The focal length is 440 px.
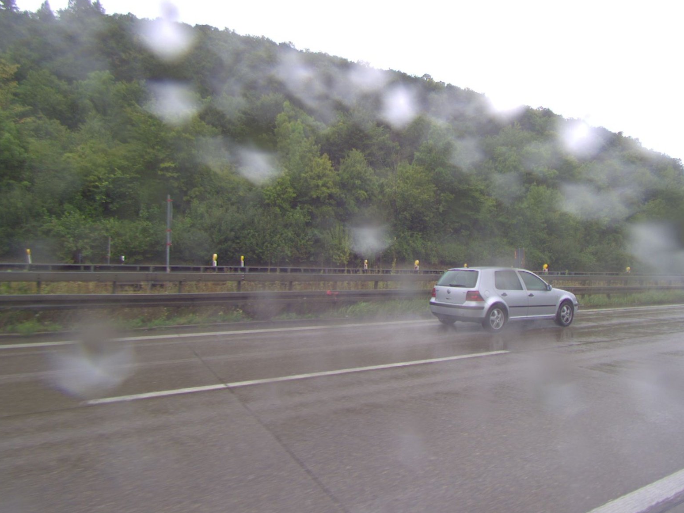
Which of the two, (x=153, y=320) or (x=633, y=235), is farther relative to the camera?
(x=633, y=235)

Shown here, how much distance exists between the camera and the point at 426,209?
160ft

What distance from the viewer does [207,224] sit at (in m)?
33.6

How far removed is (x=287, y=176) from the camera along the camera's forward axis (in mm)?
39679

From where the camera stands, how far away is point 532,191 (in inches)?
2299

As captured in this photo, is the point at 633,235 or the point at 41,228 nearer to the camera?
the point at 41,228

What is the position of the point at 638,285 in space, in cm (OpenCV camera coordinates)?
(1313, 122, 1875)

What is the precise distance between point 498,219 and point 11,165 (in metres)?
48.4

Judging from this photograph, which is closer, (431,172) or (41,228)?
(41,228)

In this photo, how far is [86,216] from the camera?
1239 inches

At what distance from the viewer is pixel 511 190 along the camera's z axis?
2106 inches

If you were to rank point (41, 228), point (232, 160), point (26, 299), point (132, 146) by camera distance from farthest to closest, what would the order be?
point (232, 160), point (132, 146), point (41, 228), point (26, 299)

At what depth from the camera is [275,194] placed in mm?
38925

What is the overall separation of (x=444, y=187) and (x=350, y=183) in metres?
12.1

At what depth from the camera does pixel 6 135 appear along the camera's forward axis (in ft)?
94.3

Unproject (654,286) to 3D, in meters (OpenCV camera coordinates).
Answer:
(14.22, 1.31, 19.24)

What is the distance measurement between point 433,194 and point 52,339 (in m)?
45.1

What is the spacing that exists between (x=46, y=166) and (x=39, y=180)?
184 inches

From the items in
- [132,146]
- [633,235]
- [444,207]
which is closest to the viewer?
[132,146]

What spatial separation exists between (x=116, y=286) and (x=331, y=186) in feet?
103

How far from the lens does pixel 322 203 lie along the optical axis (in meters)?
39.7

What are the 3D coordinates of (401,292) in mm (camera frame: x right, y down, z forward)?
(1231, 705, 8854)

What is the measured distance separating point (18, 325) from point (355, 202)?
35.3 m
